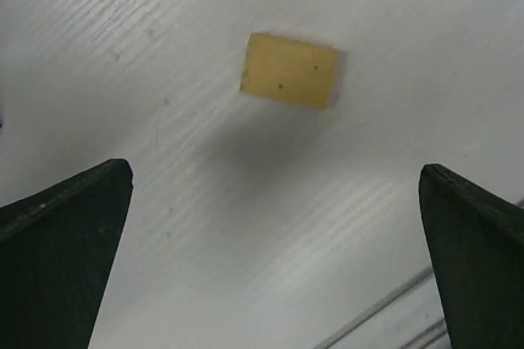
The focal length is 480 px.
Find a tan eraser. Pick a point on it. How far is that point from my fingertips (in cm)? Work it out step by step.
Where the fingertips would meet: pixel (271, 171), depth ≈ 14.9 cm
Tan eraser: pixel (290, 72), depth ≈ 17.1 cm
Ahead = object depth − fingertip depth = 17.1 − 14.9 = 2.2 cm
Right of the fingertips ≈ 0.6 cm
Down from the fingertips ≈ -3.3 cm
Distance = √(ahead² + right² + down²) = √(2.2² + 0.6² + (-3.3)²) = 4.0 cm
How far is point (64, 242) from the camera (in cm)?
10.7
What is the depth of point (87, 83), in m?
0.18
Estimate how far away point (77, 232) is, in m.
0.11
